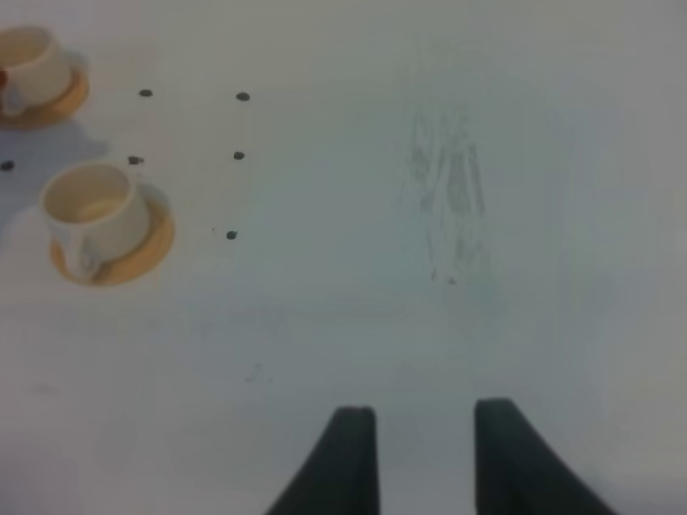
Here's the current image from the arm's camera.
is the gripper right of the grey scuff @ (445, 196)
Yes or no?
no
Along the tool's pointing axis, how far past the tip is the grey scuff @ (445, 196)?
approximately 36 centimetres
